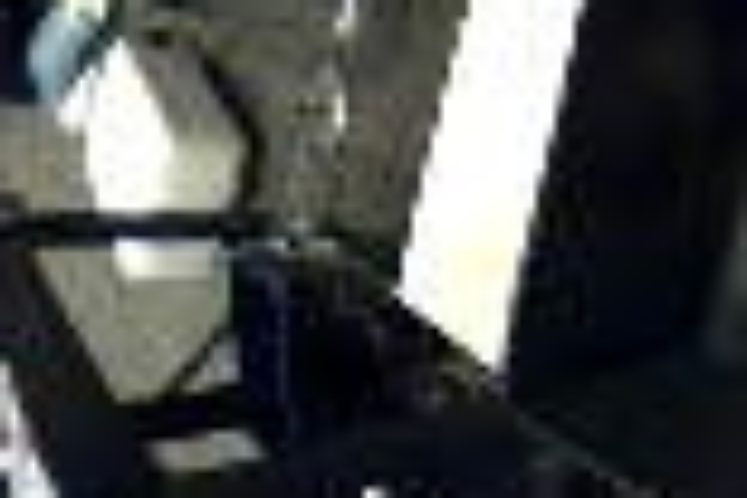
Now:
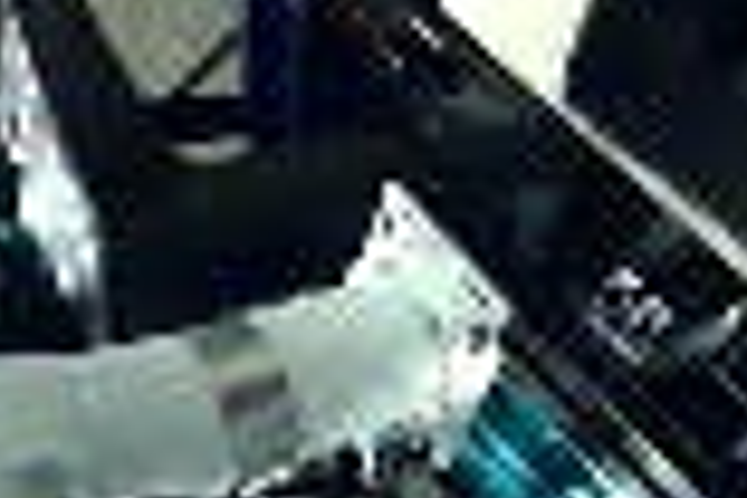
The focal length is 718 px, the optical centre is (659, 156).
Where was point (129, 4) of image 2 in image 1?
[111, 307]
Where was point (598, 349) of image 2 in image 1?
out of view
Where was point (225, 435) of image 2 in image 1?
out of view
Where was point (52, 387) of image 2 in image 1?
out of view
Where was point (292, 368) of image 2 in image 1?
out of view
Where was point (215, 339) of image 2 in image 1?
out of view
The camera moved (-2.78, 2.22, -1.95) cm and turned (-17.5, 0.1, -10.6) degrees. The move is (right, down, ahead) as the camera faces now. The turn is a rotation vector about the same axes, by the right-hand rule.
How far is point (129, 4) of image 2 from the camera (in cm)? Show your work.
In image 1: (111, 307)
Lens distortion: too large to triangulate
Depth by eye: about 247.5 cm
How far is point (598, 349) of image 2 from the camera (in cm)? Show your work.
In image 1: out of view, so can't triangulate
Depth by eye: about 44.9 cm
